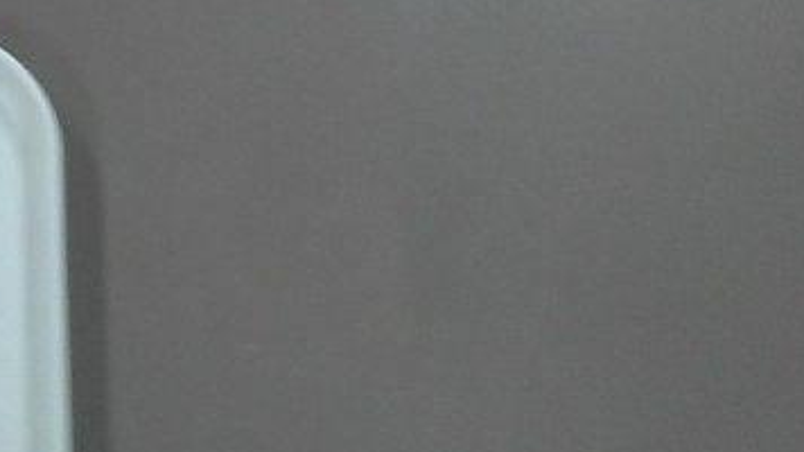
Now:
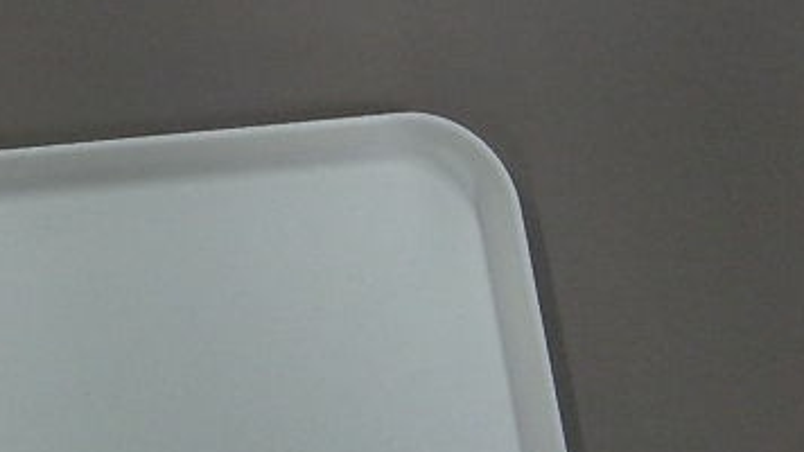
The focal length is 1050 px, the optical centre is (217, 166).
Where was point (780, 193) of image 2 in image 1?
[389, 179]
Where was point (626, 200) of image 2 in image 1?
[208, 166]
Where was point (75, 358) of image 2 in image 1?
out of view
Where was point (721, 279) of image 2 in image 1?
[305, 264]
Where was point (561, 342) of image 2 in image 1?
[102, 313]
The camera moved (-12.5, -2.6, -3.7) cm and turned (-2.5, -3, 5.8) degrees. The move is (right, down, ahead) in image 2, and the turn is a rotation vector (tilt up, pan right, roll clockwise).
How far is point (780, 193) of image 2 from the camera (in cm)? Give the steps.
In image 1: (389, 179)
Lens distortion: small
With the camera's turn undone = (389, 179) rotated by (2.5, 3, -5.8) degrees = (444, 113)
Parallax in x = 444 - 780 = -336 px
Pixels from centre = 444 - 217 = 227 px
Depth = (focal length * move right - pixels from centre * move ahead) / parallax = (1050 * (-12.5) - 227 * (-3.7)) / (-336) = (-13125 - (-839.9)) / (-336) = -12285.1 / (-336) = 36.6 cm
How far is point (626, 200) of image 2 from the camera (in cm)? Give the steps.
In image 1: (208, 166)
Lens distortion: small
With the camera's turn undone = (208, 166) rotated by (2.5, 3, -5.8) degrees = (261, 118)
Parallax in x = 261 - 626 = -365 px
Pixels from centre = 261 - 217 = 44 px
Depth = (focal length * move right - pixels from centre * move ahead) / parallax = (1050 * (-12.5) - 44 * (-3.7)) / (-365) = (-13125 - (-162.8)) / (-365) = -12962.2 / (-365) = 35.5 cm
